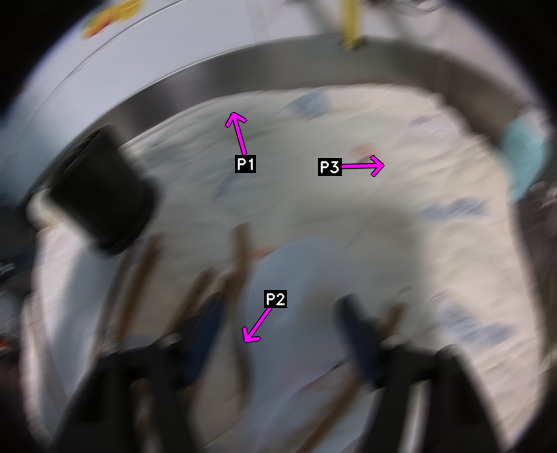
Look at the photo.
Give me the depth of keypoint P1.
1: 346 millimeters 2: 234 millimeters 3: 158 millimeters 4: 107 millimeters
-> 2
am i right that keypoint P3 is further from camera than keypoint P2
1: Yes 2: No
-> 1
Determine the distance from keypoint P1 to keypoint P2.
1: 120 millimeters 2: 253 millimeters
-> 2
